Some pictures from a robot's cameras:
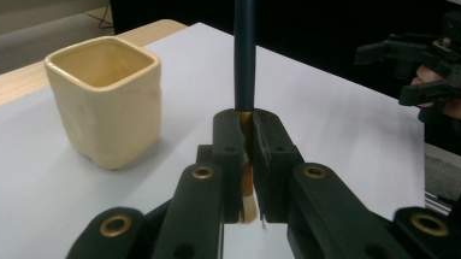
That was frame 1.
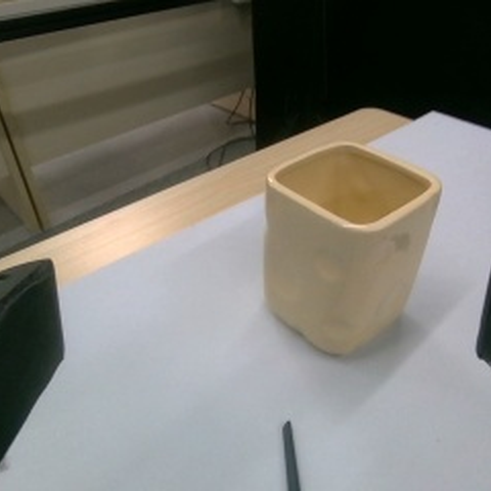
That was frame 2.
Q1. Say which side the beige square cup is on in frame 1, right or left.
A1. left

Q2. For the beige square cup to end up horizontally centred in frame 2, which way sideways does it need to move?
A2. left

